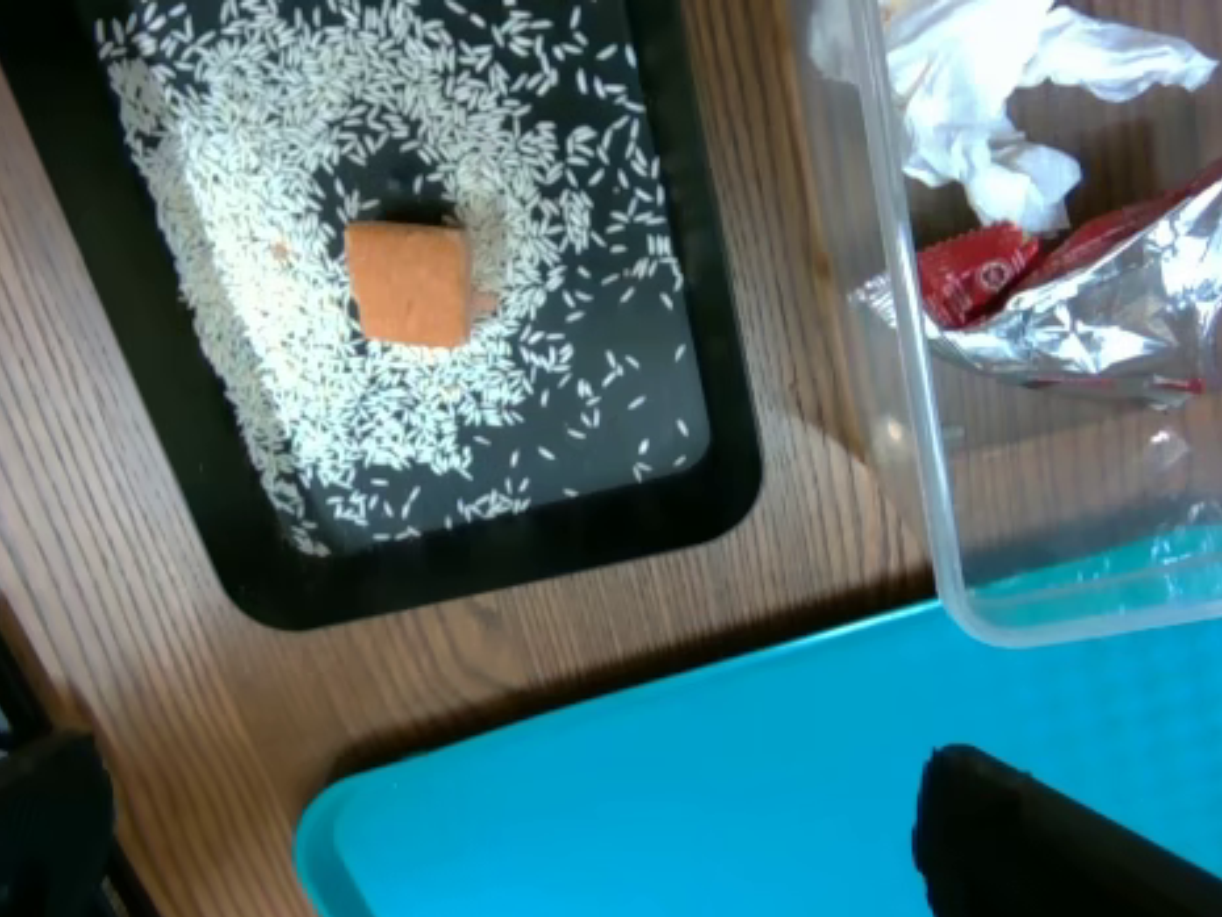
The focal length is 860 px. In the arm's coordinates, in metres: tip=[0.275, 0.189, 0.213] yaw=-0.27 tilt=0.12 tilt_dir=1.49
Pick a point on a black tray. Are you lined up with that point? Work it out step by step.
Black tray: at (298, 592)
Spot straight below the gripper: (528, 365)
Error right in the picture: about -0.083 m
Error up in the picture: about -0.082 m
Picture right, in the arm's axes = (cos(yaw), sin(yaw)) = (cos(-0.27), sin(-0.27)) = (0.964, -0.267)
Picture up, in the arm's axes = (-sin(yaw), cos(yaw)) = (0.267, 0.964)
Move = error right * picture right + error up * picture up = -0.083 * (0.964, -0.267) + (-0.082) * (0.267, 0.964) = (-0.102, -0.057) m
Goal = tip + move = (0.275, 0.189) + (-0.102, -0.057) = (0.173, 0.132) m
Length of the move = sqrt((-0.102)^2 + (-0.057)^2) = 0.117 m
Lined up (within 0.02 m)? 0.117 >= 0.02, so no
